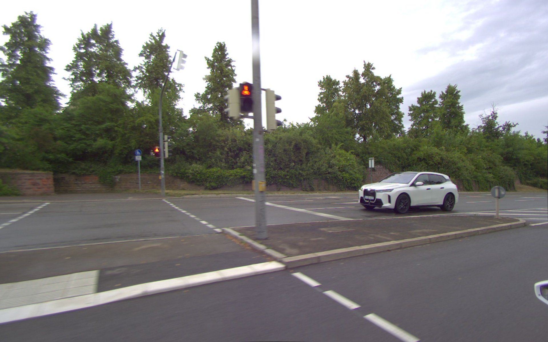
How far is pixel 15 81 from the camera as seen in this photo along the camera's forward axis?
27.4 metres

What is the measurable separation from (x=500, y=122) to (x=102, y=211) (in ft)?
158

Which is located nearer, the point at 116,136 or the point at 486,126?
the point at 116,136

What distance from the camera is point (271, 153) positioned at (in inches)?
891

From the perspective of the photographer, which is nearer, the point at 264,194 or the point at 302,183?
the point at 264,194

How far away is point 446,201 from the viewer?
1252 cm

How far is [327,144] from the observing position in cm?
2546

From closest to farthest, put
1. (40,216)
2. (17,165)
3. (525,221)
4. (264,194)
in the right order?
(264,194)
(40,216)
(525,221)
(17,165)

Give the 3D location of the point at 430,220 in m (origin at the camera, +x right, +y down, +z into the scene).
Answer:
(4.40, 1.30, 7.99)

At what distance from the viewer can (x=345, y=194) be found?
19.4 meters

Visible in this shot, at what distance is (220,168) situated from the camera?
20761mm

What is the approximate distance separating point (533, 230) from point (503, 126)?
40235 mm

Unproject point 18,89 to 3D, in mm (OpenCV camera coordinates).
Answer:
(-25185, -7909, 27516)

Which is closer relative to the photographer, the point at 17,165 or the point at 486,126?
the point at 17,165

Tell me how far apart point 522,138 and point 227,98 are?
2172 inches

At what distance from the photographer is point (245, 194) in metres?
17.0

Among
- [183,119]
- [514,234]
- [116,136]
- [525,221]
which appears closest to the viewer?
[514,234]

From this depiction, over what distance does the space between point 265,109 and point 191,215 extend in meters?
4.83

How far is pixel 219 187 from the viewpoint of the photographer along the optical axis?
67.4ft

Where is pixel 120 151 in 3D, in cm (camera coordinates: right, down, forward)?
(-1131, -151, 2044)

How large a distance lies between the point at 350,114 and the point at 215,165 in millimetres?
16793

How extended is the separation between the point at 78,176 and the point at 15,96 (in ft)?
59.7

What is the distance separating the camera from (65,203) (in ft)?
37.7
